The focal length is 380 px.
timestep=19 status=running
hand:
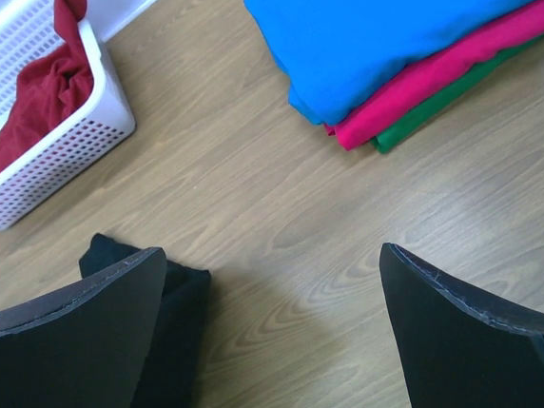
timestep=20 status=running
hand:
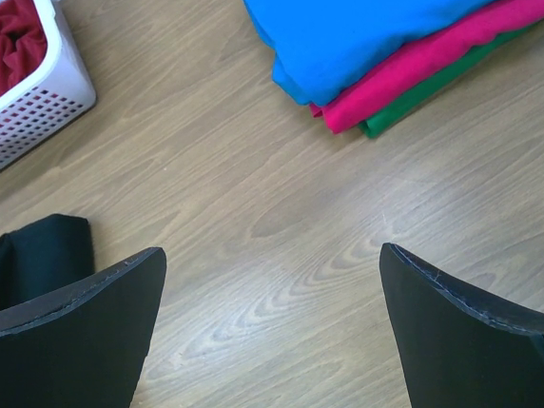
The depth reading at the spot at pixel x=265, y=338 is 35.1 centimetres.
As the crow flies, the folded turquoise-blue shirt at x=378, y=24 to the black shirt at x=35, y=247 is 38.6 centimetres.
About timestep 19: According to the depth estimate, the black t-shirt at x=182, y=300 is 40.5 centimetres from the camera.
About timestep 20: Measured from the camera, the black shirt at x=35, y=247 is 38.9 centimetres away.
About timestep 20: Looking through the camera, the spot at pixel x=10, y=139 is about 43.5 centimetres away.
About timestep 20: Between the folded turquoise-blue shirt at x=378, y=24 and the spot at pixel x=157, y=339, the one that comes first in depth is the folded turquoise-blue shirt at x=378, y=24.
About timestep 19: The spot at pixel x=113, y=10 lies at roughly 58.6 centimetres from the camera.
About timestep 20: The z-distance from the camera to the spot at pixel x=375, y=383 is 31.6 centimetres.
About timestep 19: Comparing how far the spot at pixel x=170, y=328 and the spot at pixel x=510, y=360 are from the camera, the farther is the spot at pixel x=170, y=328.
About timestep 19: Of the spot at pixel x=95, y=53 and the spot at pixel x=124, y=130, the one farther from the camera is the spot at pixel x=124, y=130.
